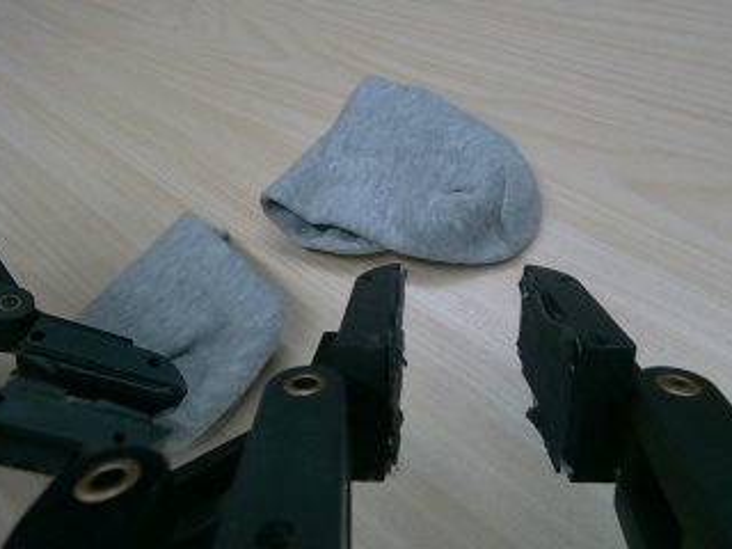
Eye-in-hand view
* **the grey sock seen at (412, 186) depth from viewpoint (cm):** 18.6
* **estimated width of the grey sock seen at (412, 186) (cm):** 9.1
